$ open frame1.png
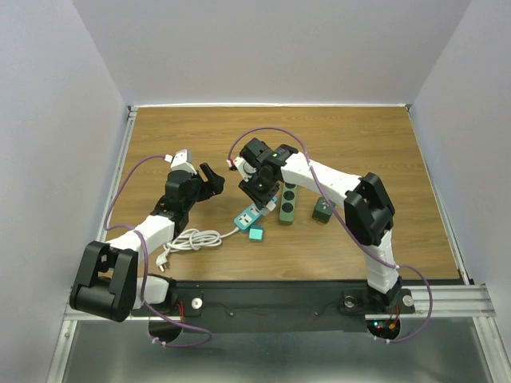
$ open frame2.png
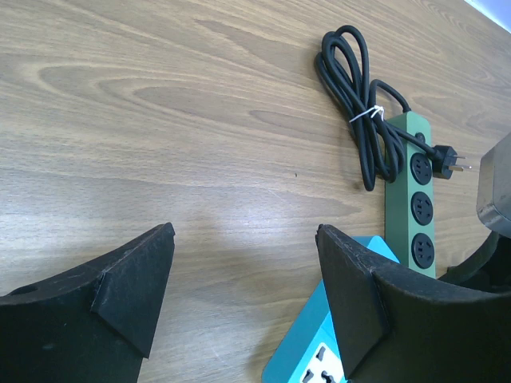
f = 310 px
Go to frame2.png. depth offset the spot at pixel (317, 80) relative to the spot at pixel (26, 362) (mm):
260
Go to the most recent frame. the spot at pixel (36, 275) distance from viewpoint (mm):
177
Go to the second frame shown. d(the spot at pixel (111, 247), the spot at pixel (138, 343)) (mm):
107
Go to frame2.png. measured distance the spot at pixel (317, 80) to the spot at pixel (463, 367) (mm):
309
